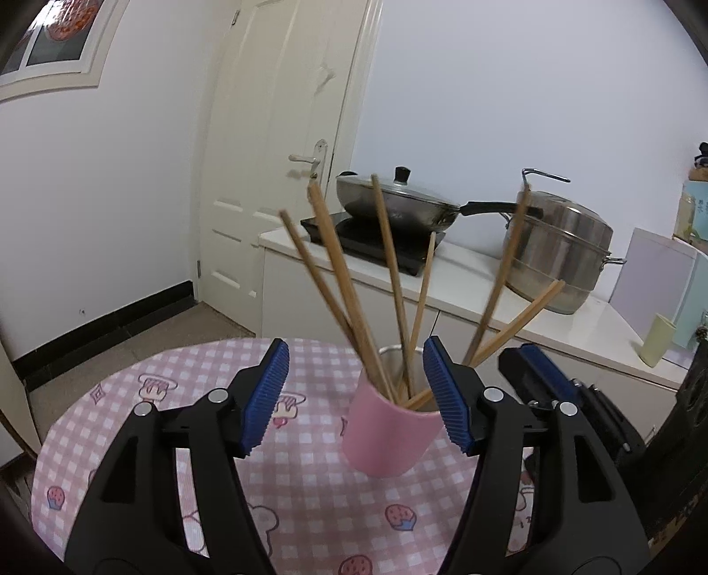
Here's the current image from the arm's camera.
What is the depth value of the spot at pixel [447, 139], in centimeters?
The depth is 78.1 centimeters.
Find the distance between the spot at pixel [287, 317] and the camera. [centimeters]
Roughly 58.3 centimeters from the viewpoint.
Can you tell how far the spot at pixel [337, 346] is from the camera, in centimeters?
Around 38.4 centimeters.
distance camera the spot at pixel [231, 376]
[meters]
About 0.282 meters from the camera.
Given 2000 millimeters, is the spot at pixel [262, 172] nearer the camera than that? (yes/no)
Yes.
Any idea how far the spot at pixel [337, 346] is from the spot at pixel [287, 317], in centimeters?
Somewhere around 23.3 centimeters.
